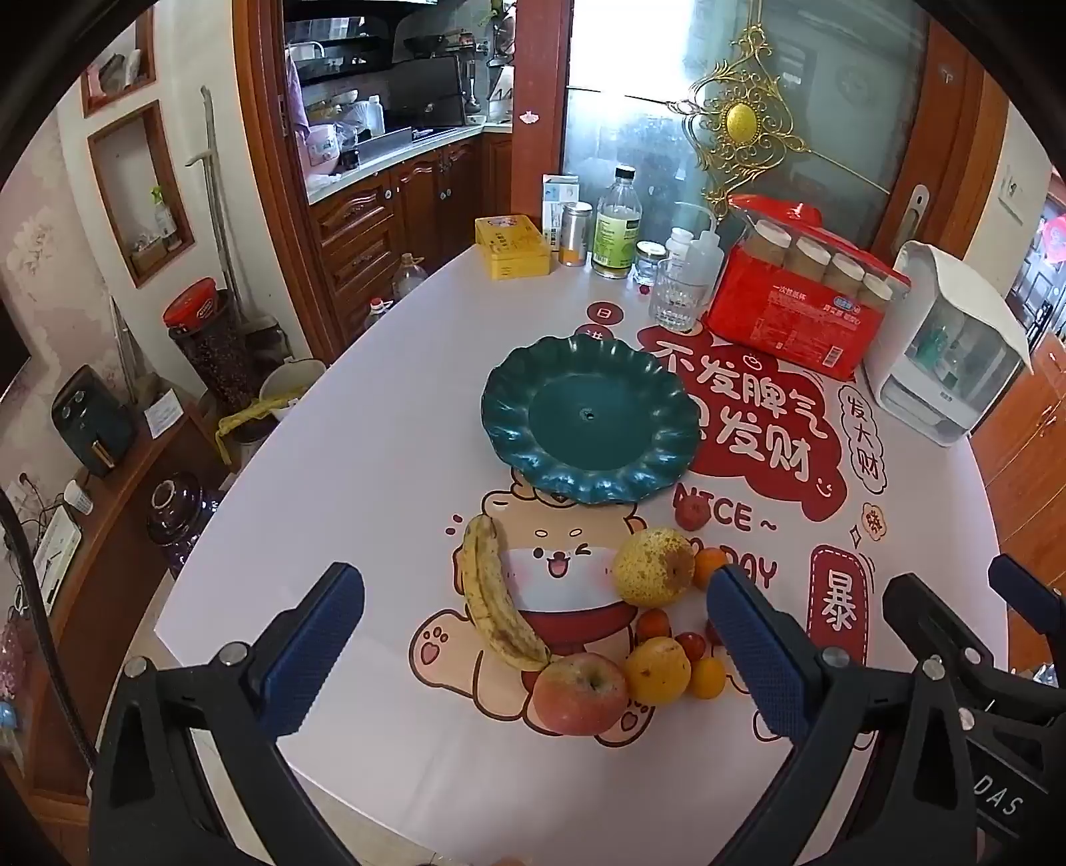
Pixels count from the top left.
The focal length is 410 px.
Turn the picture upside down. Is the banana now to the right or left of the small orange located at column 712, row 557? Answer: Right.
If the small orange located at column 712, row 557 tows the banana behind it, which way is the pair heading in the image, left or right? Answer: Right.
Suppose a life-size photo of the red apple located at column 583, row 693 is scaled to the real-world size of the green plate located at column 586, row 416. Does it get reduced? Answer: No.
